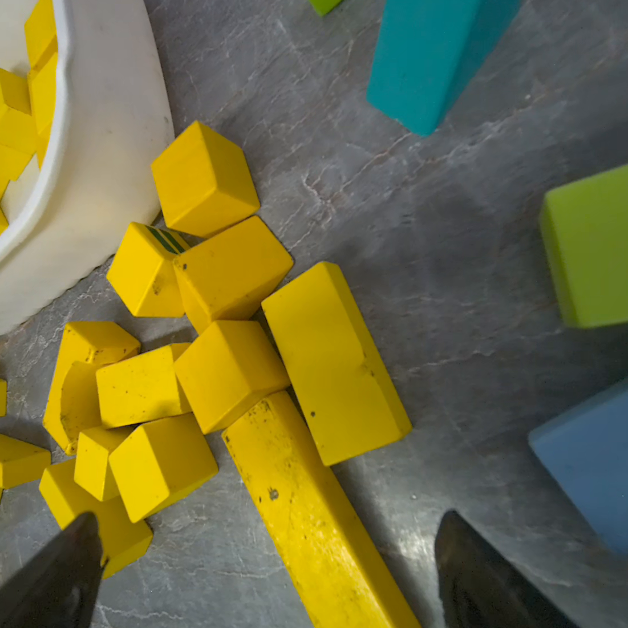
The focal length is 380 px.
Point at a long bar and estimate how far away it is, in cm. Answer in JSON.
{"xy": [319, 542], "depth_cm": 13.3}
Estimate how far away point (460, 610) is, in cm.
8.8
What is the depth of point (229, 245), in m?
0.157
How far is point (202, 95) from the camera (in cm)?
18.7
